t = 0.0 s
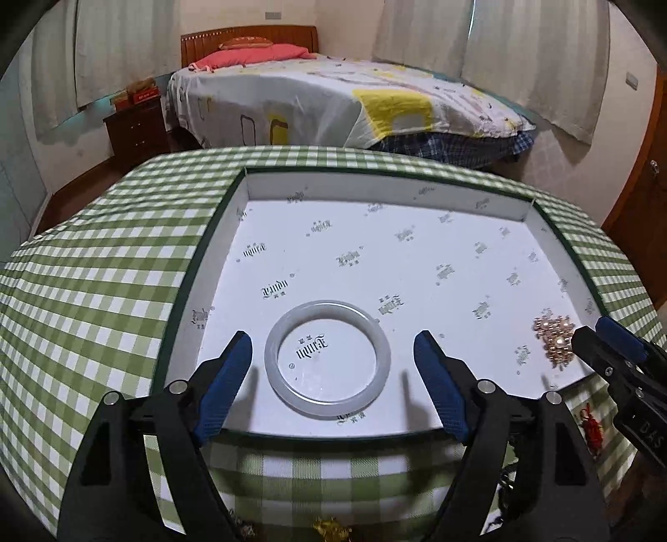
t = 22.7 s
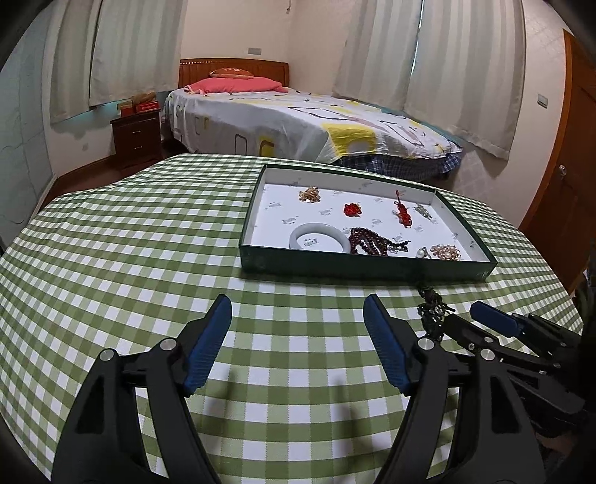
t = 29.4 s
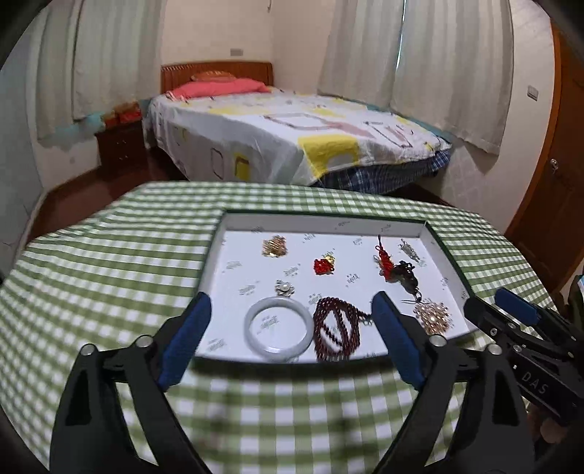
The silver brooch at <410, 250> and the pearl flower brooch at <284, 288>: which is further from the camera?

silver brooch

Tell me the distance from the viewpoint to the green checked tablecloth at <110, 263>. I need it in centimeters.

24.3

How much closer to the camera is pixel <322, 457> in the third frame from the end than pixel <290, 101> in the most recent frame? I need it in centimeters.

111.6

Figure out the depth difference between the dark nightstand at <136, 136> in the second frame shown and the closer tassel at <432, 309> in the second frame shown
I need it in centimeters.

124.9

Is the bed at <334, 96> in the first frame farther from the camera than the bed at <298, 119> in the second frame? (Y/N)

N.

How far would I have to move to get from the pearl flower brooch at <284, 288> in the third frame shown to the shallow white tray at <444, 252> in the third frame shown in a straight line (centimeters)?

24.2

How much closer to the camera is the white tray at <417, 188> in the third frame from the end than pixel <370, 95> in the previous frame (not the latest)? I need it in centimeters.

141.0

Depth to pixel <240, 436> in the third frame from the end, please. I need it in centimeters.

10.5

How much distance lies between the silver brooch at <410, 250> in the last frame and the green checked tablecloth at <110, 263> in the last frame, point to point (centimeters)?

45.3

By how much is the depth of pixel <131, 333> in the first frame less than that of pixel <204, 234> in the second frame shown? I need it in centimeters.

12.2

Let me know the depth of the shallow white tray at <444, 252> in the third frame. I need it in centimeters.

28.2

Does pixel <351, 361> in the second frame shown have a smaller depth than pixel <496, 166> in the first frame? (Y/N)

Y.

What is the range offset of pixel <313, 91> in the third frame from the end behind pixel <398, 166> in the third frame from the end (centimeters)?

5.4

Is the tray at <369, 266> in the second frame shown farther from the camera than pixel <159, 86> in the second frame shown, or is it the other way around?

pixel <159, 86> in the second frame shown

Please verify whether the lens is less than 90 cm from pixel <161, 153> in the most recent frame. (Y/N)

N.

